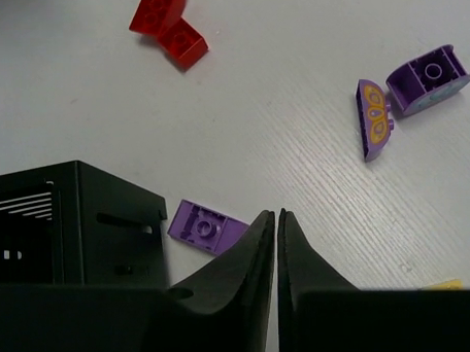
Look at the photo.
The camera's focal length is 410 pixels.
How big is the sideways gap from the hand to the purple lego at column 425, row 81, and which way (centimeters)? 11.1 centimeters right
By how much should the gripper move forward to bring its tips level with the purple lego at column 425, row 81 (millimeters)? approx. 183 millimeters
